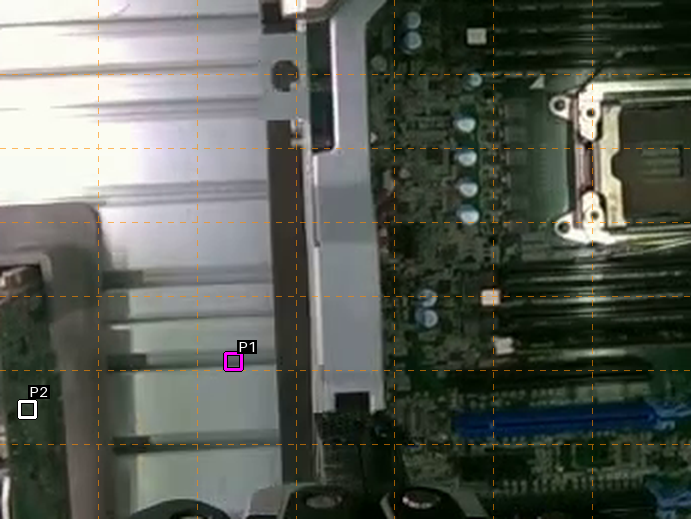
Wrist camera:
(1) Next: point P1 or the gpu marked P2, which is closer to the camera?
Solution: The gpu marked P2
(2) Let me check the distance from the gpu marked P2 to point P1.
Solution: 4.0 inches
